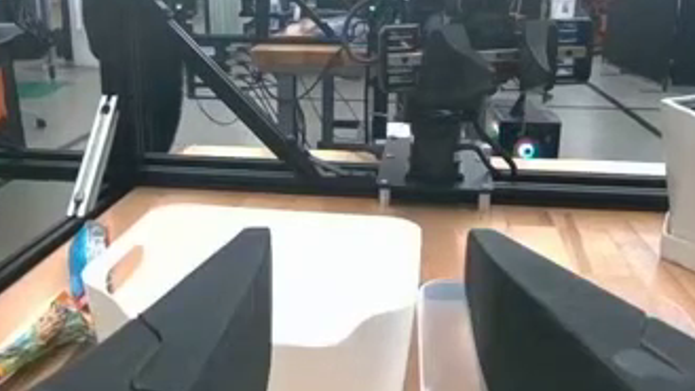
**In the direction the fingers point, how far is the smooth white plastic tray at (345, 256) ahead of the jaws? Round it.**
about 34 cm

